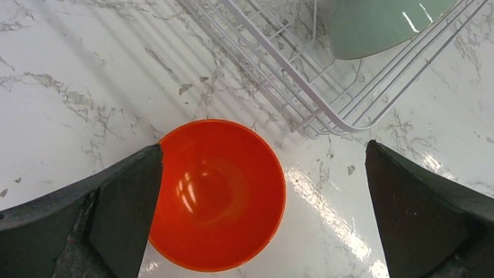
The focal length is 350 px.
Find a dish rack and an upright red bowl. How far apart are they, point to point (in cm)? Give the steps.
Dish rack: pixel (245, 63), depth: about 36.7 cm
Upright red bowl: pixel (213, 192), depth: about 29.5 cm
Offset in the image plane: about 12.0 cm
Depth offset = 36.7 - 29.5 = 7.2 cm
Total distance = sqrt(offset in the image plane^2 + depth offset^2) = sqrt(12.0^2 + 7.2^2) = 14.0 cm
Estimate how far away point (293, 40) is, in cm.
38.8
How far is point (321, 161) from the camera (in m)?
0.351
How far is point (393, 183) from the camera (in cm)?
11.5
